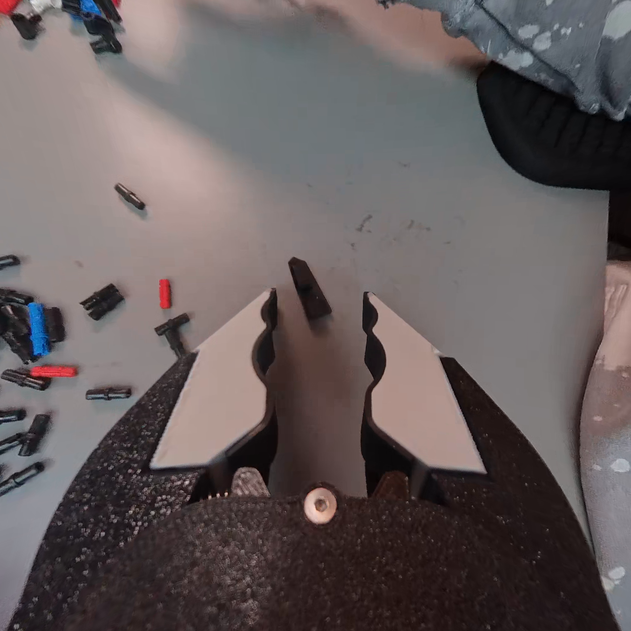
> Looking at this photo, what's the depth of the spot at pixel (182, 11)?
20 centimetres
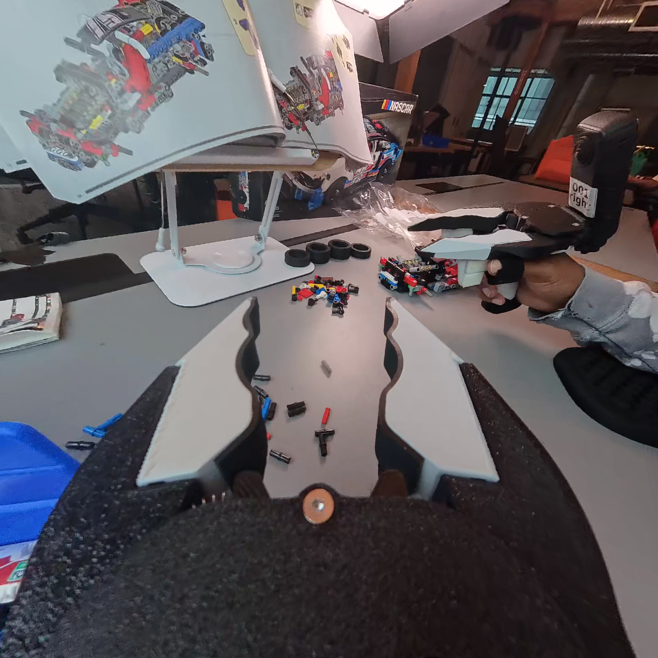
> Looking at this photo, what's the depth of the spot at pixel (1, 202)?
221 centimetres
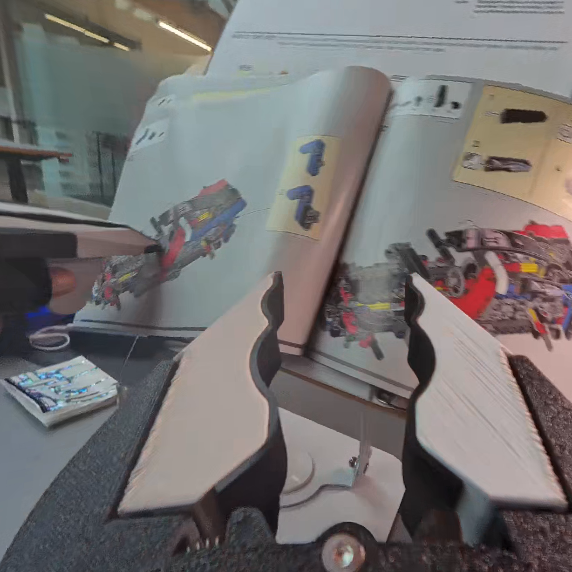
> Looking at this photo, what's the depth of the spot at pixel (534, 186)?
19 centimetres
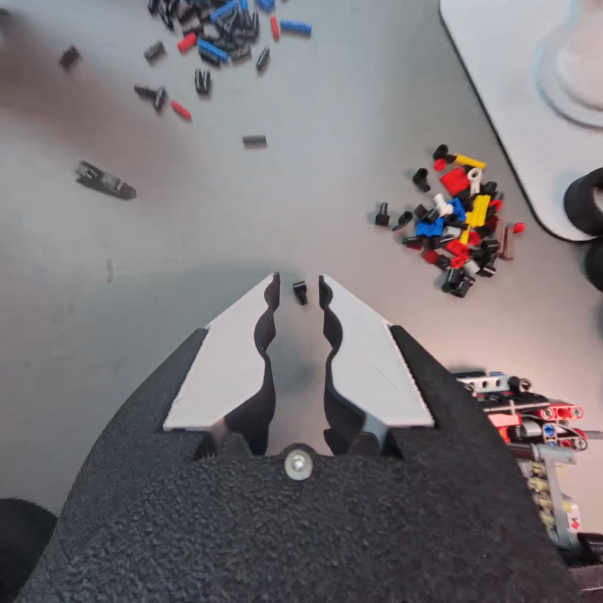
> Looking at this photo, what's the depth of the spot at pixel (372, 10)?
20 centimetres
